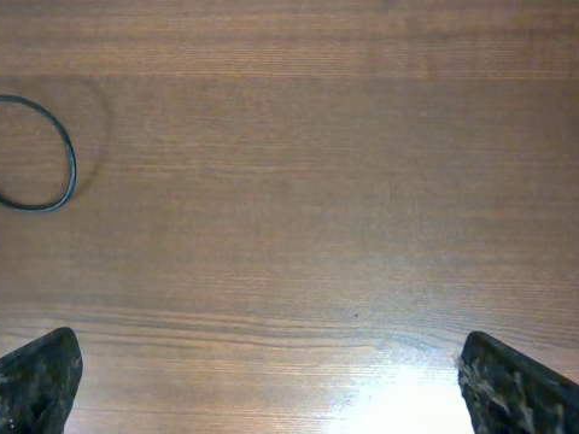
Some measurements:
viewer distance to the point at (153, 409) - 39.2 cm
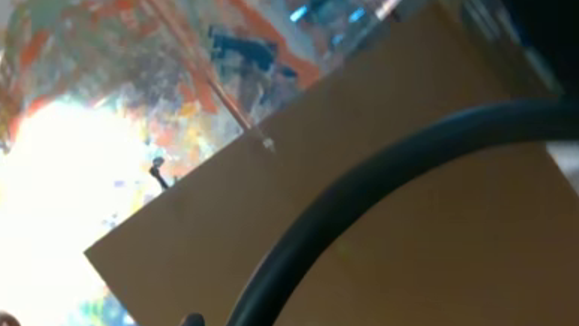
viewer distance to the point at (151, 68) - 254.0 cm
